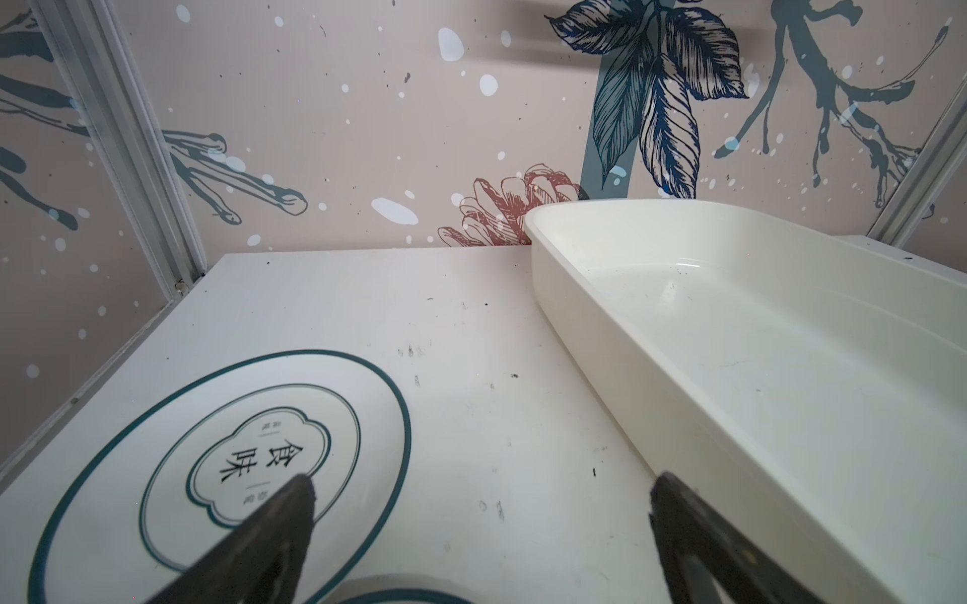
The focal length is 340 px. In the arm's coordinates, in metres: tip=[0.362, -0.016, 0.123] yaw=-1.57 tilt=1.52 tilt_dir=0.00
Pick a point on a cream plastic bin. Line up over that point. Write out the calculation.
Cream plastic bin: at (770, 355)
Spot straight below the gripper: below the picture
Gap right in the picture ≈ 0.292 m
Gap up in the picture ≈ 0.203 m
Picture right, in the arm's axes = (cos(yaw), sin(yaw)) = (cos(-1.57), sin(-1.57)) = (0.001, -1.000)
Picture up, in the arm's axes = (-sin(yaw), cos(yaw)) = (1.000, 0.001)
Move = gap right · picture right + gap up · picture up = 0.292 · (0.001, -1.000) + 0.203 · (1.000, 0.001) = (0.203, -0.292) m
New position = tip + move = (0.362, -0.016) + (0.203, -0.292) = (0.565, -0.308) m
Distance to move = √(0.203² + (-0.292)²) = 0.356 m
Already lined up (within 0.02 m)? 0.356 ≥ 0.02, so no
